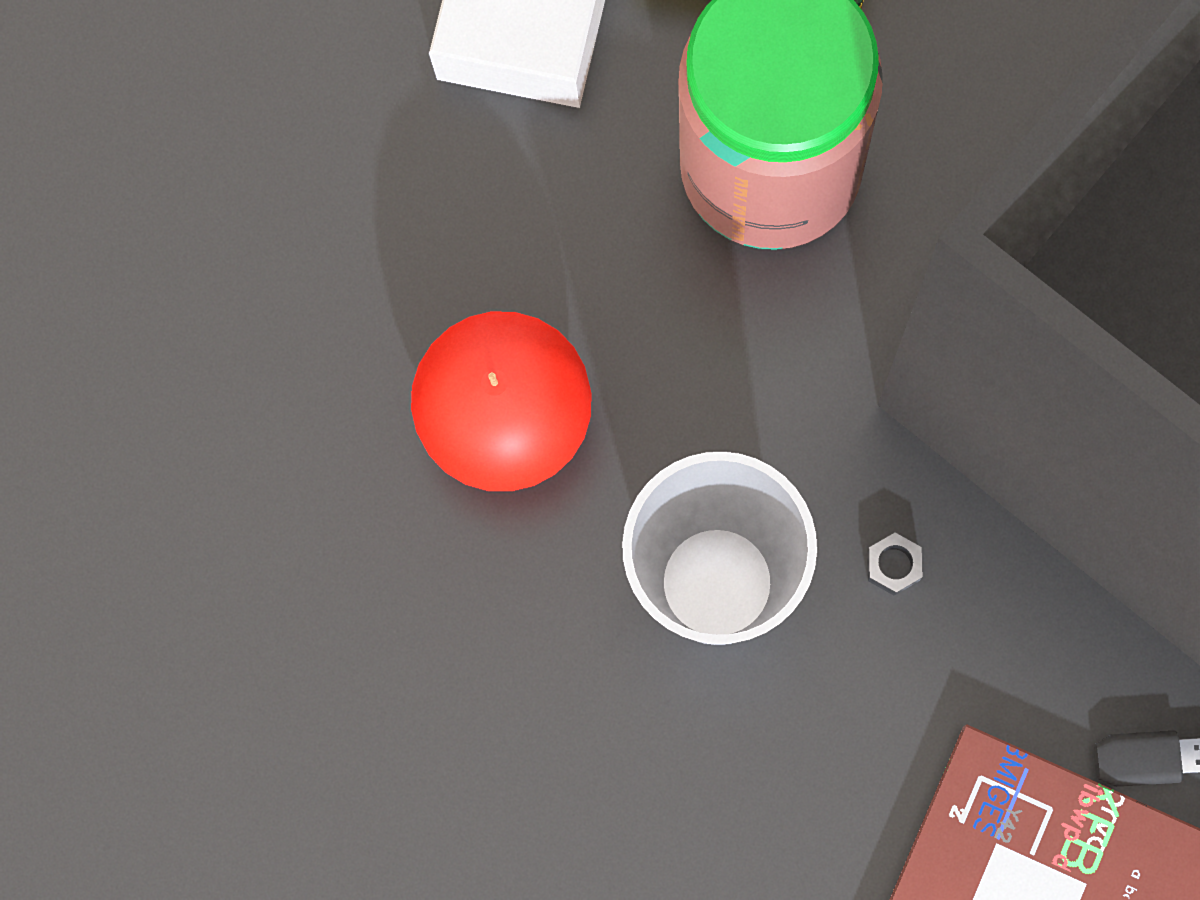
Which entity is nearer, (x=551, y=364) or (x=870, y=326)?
(x=551, y=364)

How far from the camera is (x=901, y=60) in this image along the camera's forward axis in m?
0.888

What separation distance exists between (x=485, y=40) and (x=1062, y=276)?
0.237 meters

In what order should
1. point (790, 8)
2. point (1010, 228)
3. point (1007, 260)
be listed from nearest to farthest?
point (1007, 260) → point (1010, 228) → point (790, 8)

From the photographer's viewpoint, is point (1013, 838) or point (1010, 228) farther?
point (1013, 838)

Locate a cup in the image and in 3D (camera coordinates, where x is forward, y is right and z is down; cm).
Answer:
(719, 547), at (85.0, 4.5, 3.6)

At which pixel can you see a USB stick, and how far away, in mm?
[1146,758], 823 mm

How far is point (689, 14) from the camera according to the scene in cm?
89.6

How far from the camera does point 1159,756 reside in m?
0.823

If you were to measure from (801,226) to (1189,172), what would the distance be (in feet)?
0.508

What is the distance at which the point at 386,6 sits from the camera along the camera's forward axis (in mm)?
901

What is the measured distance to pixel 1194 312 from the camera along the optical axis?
2.825 ft

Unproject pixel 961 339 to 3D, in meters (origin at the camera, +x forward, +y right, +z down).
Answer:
(0.712, 0.113, -0.035)

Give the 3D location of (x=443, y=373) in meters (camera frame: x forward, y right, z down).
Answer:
(0.813, -0.056, -0.027)

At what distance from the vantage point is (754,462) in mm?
768

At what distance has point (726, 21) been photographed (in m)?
0.773

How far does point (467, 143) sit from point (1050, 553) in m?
0.273

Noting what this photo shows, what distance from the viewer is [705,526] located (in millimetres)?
845

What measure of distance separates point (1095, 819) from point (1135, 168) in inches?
9.77
